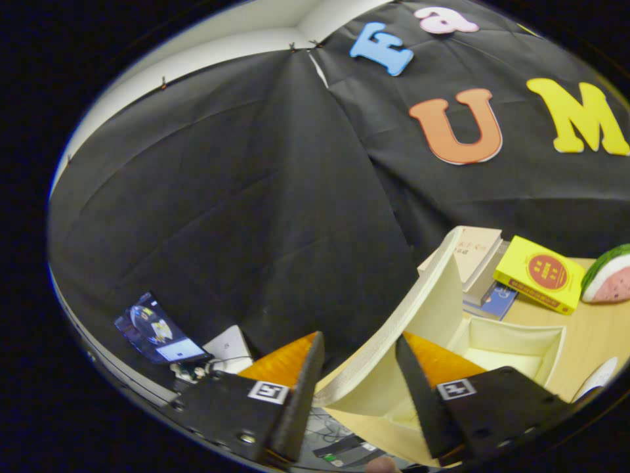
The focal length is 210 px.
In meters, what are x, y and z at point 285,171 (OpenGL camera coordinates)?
(-0.128, 0.289, -0.798)

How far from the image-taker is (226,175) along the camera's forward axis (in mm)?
735

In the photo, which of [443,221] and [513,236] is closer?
[513,236]

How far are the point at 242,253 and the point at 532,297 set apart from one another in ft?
3.173

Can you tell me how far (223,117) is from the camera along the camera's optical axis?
67.7 centimetres

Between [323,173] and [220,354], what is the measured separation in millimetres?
994

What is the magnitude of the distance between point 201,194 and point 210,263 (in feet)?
0.993

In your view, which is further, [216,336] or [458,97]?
[216,336]

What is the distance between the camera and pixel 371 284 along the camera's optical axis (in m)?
0.955

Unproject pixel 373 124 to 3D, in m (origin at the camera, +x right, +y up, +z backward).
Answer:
(0.240, 0.612, -0.842)

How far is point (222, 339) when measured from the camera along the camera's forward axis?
808 mm

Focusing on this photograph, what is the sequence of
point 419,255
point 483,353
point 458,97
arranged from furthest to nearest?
1. point 419,255
2. point 458,97
3. point 483,353

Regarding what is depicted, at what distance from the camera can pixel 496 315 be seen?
13.39 inches

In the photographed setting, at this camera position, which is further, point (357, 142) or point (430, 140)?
point (357, 142)

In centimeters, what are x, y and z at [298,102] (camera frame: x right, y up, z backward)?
(-11.5, 67.5, -75.5)

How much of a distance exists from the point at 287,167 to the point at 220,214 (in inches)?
13.07

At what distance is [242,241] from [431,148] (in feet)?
2.830

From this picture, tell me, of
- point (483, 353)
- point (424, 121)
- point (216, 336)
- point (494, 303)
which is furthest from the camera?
point (216, 336)

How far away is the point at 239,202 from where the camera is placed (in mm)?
768

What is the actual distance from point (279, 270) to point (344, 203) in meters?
0.413

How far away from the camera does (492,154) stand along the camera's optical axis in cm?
49.0

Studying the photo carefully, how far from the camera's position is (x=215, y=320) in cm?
79.0

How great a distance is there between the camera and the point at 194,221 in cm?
72.4
